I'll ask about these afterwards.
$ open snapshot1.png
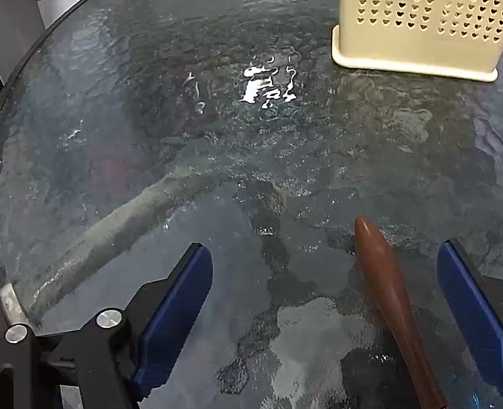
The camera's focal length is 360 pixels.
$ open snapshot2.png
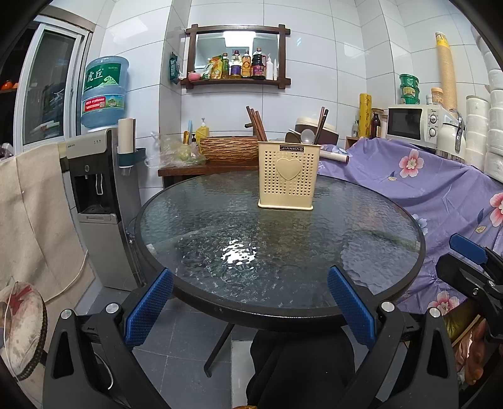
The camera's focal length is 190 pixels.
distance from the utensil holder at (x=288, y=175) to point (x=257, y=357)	383 mm.
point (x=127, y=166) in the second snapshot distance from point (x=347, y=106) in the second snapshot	1575 mm.
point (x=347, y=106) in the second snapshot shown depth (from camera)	1247 mm.
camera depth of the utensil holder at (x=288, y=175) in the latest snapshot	423 mm.
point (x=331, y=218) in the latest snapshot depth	413 mm.
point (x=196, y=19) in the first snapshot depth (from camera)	307 mm.
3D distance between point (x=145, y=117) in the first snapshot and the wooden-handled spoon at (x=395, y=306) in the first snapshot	190 mm.
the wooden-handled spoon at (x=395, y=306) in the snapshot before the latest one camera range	139 mm.
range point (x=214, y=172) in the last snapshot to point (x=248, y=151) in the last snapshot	208 mm.
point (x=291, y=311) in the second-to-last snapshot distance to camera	153 mm.
